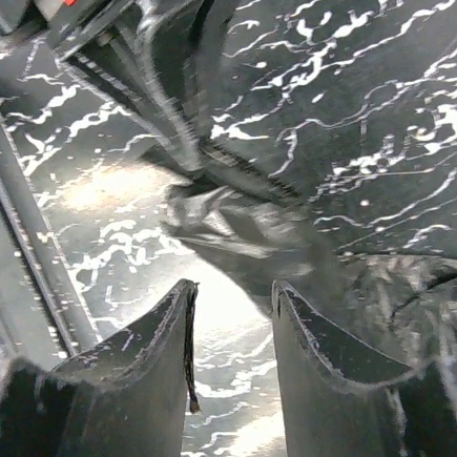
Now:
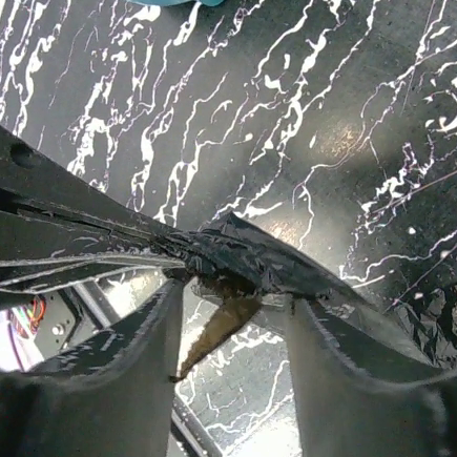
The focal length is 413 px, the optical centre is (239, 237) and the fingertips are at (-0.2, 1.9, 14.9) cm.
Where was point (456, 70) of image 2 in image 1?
[445, 100]
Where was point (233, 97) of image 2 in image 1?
[262, 21]
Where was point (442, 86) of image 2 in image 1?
[431, 106]
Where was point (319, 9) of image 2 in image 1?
out of view
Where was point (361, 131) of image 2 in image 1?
[360, 110]
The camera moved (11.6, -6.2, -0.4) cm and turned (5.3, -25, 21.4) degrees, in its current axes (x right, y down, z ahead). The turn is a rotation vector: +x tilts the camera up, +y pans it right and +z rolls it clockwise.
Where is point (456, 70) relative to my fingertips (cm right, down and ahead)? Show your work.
Match in image 1: (445, 100)
Lens distortion: small
Without the rotation = (445, 100) rotated by (-5.3, 25, -21.4) degrees = (639, -26)
Disparity in x = 639 - 456 = 183 px
Pixels from centre = 639 - 239 = 400 px
Depth = (focal length * move right - pixels from centre * move ahead) / disparity = (413 * 11.6 - 400 * (-0.4)) / 183 = (4790.8 - (-160)) / 183 = 4950.8 / 183 = 27.1 cm
Right of the camera ~ 14.5 cm
Down from the camera ~ -11.1 cm
From the fingertips = (right, down, depth) - fingertips = (14.5, -11.1, 27.1) - (-0.2, 1.9, 14.9) = (14.7, -13.0, 12.2) cm
If I closed now, would that point be between the fingertips? no
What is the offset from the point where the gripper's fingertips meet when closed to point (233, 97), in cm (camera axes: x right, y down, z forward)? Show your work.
Match in image 1: (262, 21)
Lens distortion: small
Without the rotation = (262, 21) rotated by (-5.3, 25, -21.4) degrees = (368, 25)
Disparity in x = 368 - 233 = 135 px
Pixels from centre = 368 - 239 = 129 px
Depth = (focal length * move right - pixels from centre * move ahead) / disparity = (413 * 11.6 - 129 * (-0.4)) / 135 = (4790.8 - (-51.6)) / 135 = 4842.4 / 135 = 35.9 cm
Right of the camera = (x - centre x) * depth / focal length = (233 - 239) * 35.9 / 413 = -0.5 cm
Down from the camera = (y - centre y) * depth / focal length = (97 - 237) * 35.9 / 413 = -12.2 cm
From the fingertips = (right, down, depth) - fingertips = (-0.5, -12.2, 35.9) - (-0.2, 1.9, 14.9) = (-0.3, -14.1, 21.0) cm
If I closed now, would that point be between the fingertips? no
